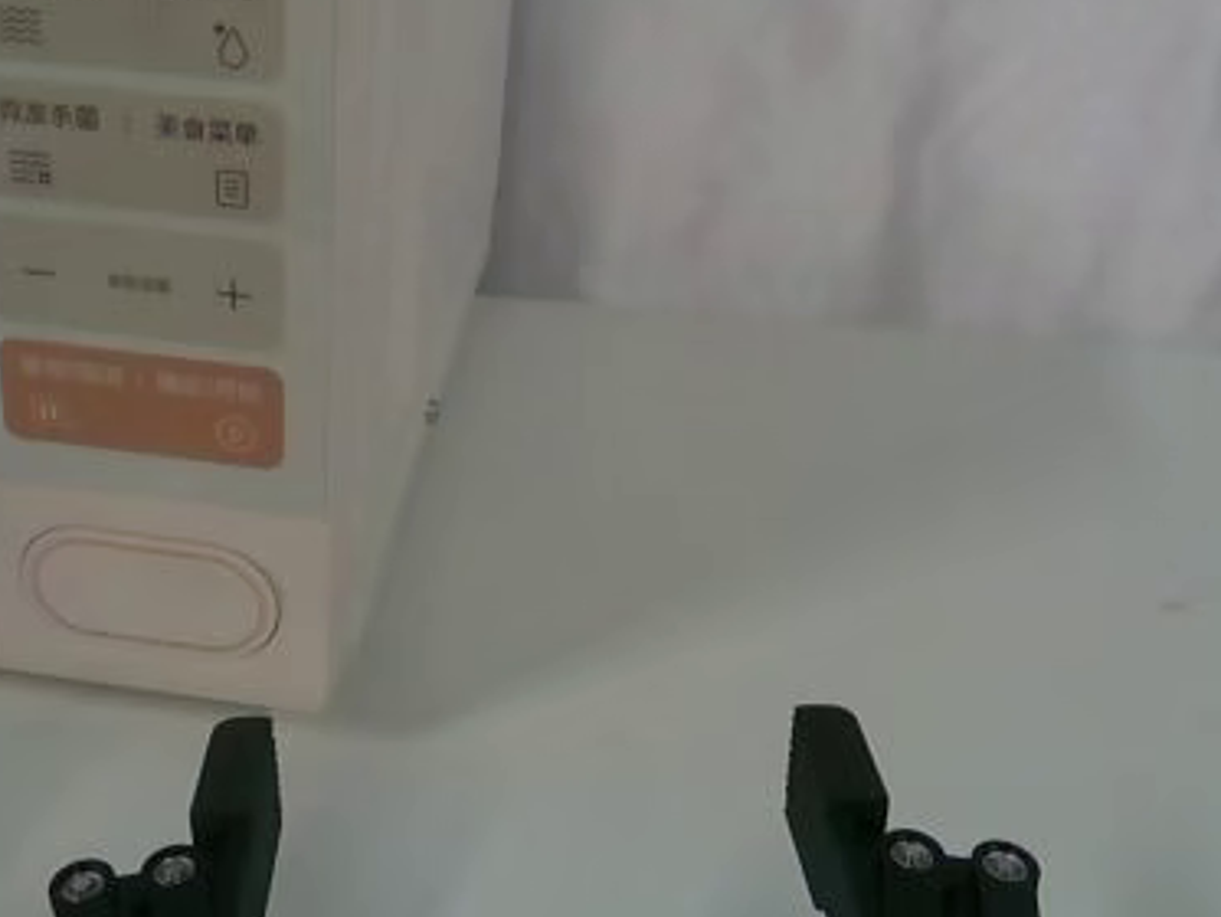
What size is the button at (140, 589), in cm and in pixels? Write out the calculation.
Actual size ≈ 5.5 cm
Edges: (28, 574), (275, 607)
Apparent size = sqrt((275 - 28)^2 + (607 - 574)^2) = 249 px
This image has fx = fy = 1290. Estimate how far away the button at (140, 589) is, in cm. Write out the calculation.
Distance = focal length * actual size / apparent size = 1290 * 5.5 / 249 = 28.5 cm
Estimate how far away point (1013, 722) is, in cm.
32.1
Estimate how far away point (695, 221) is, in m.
0.599
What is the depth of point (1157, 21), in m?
0.545
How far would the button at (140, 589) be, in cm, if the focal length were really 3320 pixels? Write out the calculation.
Distance = focal length * actual size / apparent size = 3320 * 5.5 / 249 = 73.3 cm
